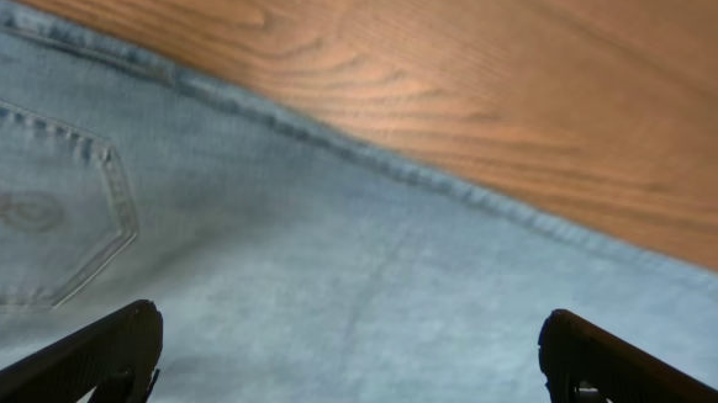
Where does the pocket sit, left or right, with respect to the gripper?
Answer:
Left
How far forward of the tool tip is the pocket, along the tool axis?
Answer:
0.144 m
Measured only along the gripper's pointing direction, how far away from the fingertips is the denim?
Answer:
0.171 m
